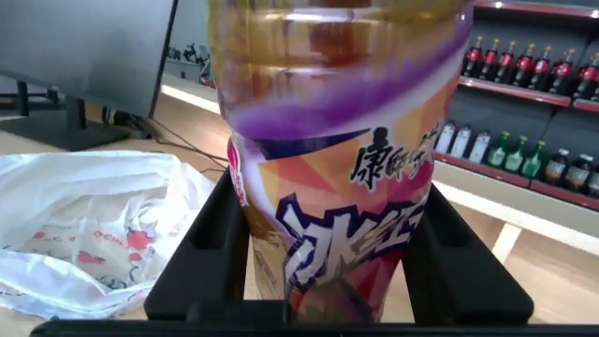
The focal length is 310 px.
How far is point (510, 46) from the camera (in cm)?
177.1
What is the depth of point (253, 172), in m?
0.074
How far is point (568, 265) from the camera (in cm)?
41.7
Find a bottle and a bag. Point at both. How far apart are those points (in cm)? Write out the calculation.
Bottle: pixel (483, 139), depth ≈ 158.8 cm
Bag: pixel (100, 207), depth ≈ 49.1 cm
Difference across the image ≈ 129.7 cm
Depth difference = 158.8 − 49.1 = 109.7 cm
Total distance = √(difference across the image² + depth difference²) = √(129.7² + 109.7²) = 169.9 cm
